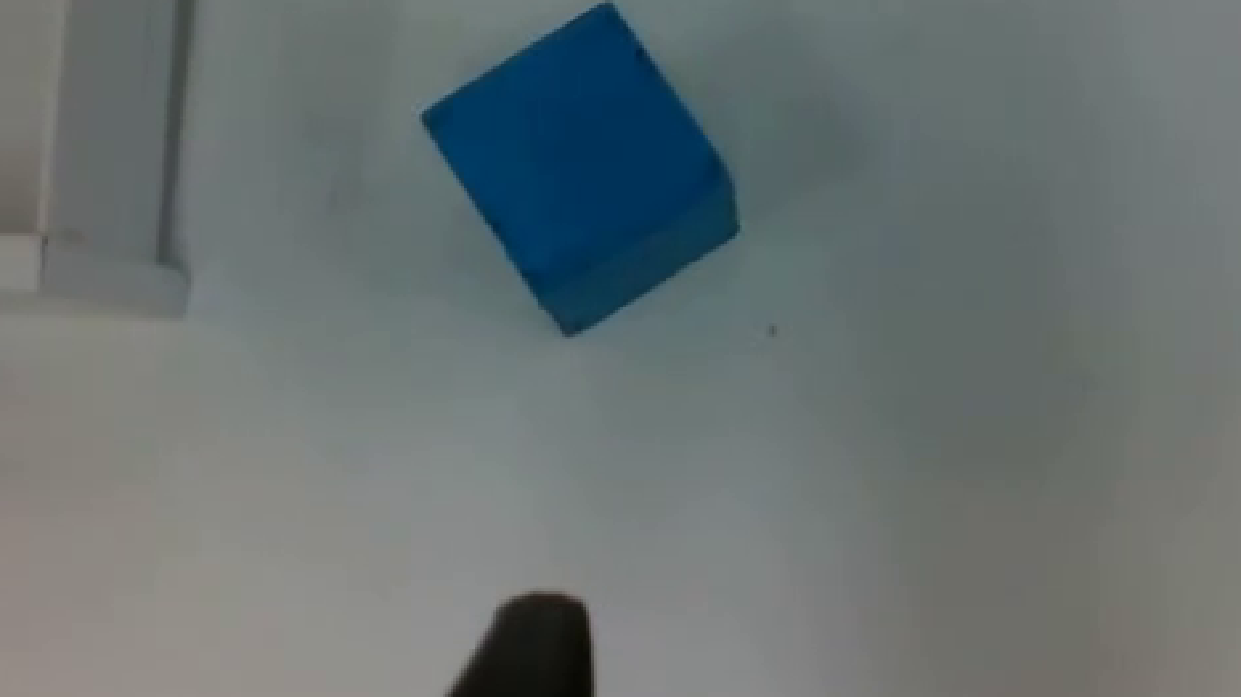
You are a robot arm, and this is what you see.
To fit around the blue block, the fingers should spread 1.9 inches.
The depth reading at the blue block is 13.3 inches.
